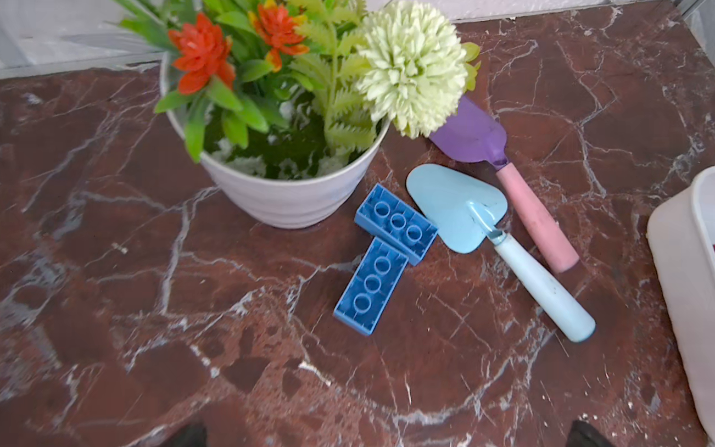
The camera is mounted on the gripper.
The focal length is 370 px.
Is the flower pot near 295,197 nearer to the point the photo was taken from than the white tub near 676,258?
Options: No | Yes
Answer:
Yes
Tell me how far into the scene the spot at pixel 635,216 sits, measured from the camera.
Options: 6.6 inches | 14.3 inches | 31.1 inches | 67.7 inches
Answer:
14.3 inches
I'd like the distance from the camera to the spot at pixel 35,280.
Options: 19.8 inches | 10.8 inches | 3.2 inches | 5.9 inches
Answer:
10.8 inches
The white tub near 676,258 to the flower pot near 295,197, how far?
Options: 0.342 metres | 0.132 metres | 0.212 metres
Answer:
0.342 metres
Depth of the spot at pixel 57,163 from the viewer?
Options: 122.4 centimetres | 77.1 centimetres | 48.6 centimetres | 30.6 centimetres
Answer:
30.6 centimetres
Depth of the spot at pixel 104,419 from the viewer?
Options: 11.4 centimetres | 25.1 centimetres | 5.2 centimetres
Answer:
25.1 centimetres
